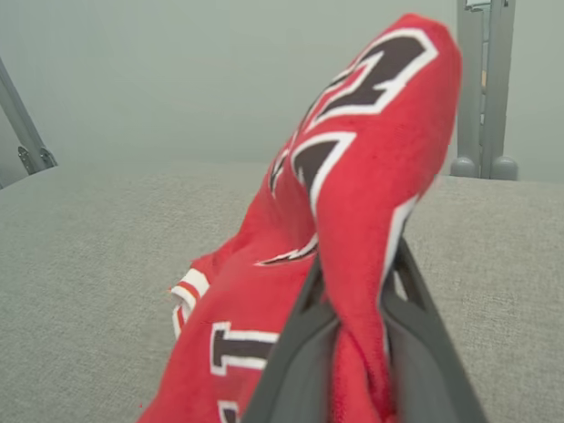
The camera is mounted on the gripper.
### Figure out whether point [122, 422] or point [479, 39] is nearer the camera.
That's point [122, 422].

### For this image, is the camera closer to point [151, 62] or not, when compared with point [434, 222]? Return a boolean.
false

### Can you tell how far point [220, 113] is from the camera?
It's about 88.1 cm away.

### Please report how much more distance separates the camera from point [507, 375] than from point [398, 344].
My estimate is 15.6 cm.

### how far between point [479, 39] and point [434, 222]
roughly 39.3 cm

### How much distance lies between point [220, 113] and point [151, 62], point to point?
~16.1 cm

